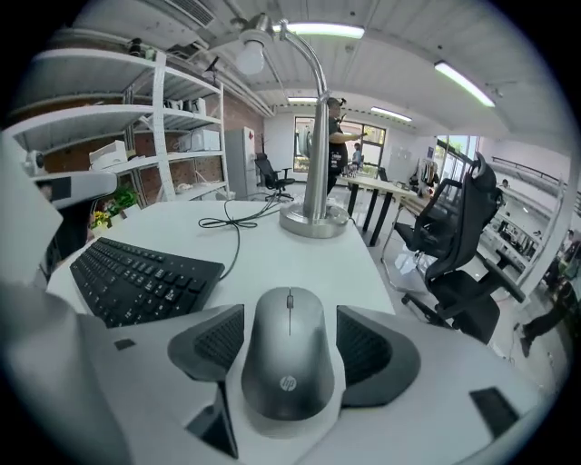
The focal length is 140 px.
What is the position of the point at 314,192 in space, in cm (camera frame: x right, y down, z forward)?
(5.0, -8.3, 25.8)

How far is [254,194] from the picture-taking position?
3059 mm

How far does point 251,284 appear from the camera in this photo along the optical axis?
181 millimetres

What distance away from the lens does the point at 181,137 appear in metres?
1.228

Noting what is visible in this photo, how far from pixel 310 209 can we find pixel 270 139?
18.374 ft

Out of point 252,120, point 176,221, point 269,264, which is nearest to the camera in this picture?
point 269,264

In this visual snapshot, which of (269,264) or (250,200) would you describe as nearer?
(269,264)

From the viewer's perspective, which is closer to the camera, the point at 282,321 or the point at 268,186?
the point at 282,321

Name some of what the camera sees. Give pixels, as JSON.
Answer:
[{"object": "keyboard", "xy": [136, 277]}, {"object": "mouse", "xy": [288, 363]}, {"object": "office chair", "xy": [454, 263]}]

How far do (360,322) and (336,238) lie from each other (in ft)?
0.760

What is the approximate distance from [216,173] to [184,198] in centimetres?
164.8

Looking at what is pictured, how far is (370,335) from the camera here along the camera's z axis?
0.064m

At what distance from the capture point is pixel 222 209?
42.1 centimetres

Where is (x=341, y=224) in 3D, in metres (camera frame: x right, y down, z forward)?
(0.113, -0.024, 0.283)

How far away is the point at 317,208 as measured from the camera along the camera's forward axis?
10.76 inches

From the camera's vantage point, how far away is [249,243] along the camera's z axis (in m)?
0.262

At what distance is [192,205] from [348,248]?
0.541 m

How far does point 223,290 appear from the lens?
0.169m
